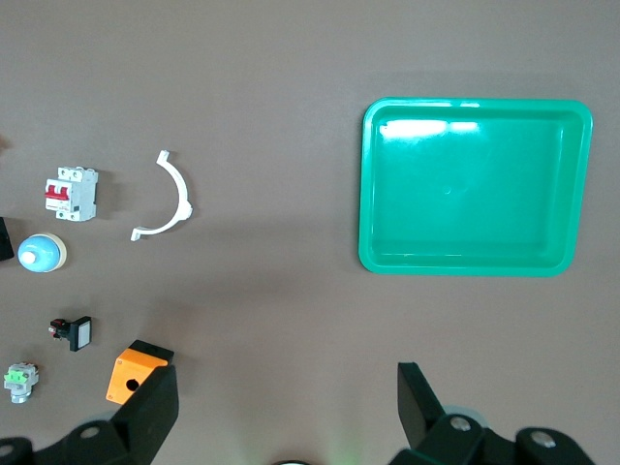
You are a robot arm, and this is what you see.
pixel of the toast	not in frame
